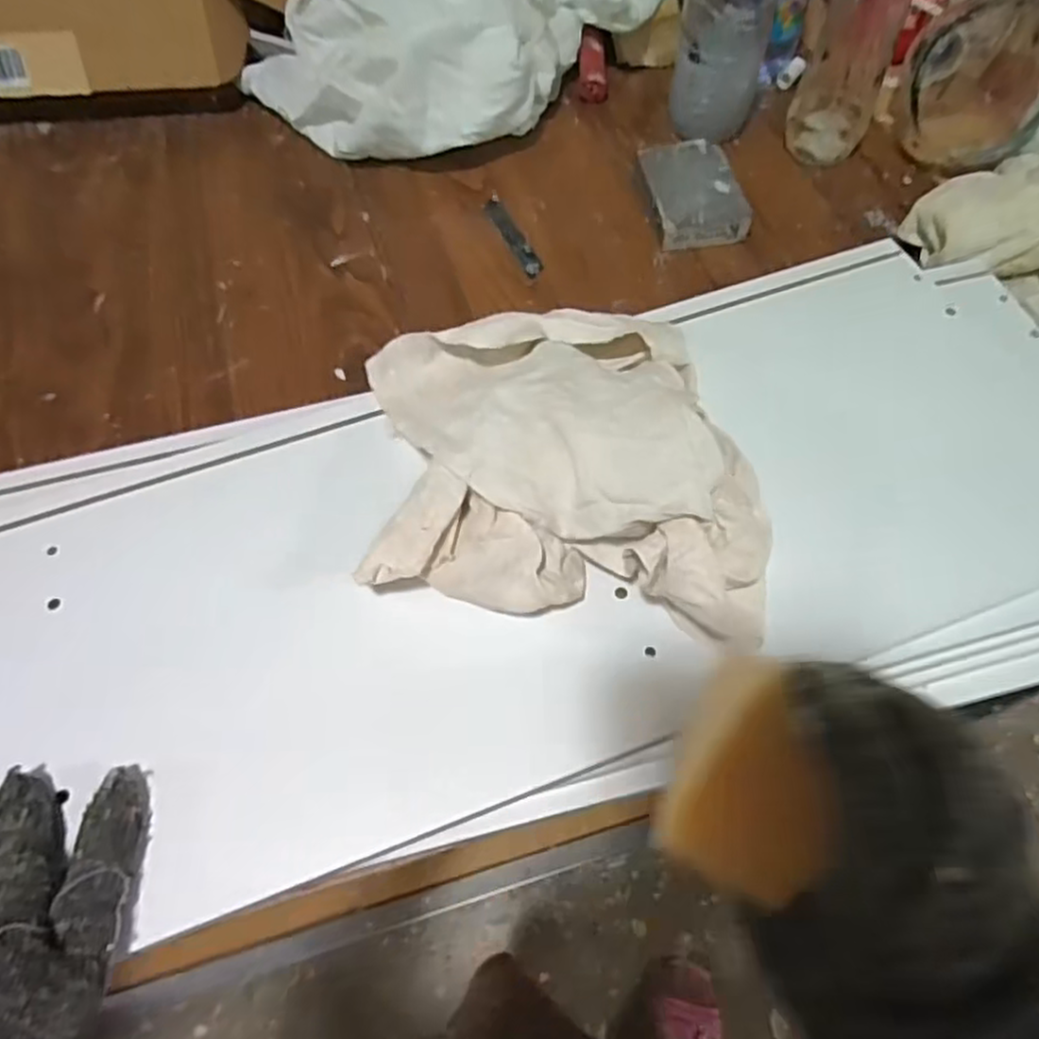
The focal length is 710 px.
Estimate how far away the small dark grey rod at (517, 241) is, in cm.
57.0
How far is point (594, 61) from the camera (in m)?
0.647
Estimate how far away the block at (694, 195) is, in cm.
56.5
